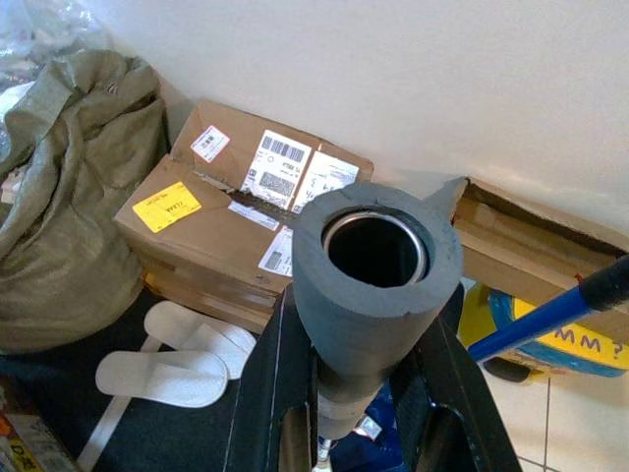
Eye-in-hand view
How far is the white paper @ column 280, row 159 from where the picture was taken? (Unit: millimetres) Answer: 743 millimetres, roughly.
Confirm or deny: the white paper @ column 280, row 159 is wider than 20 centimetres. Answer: No
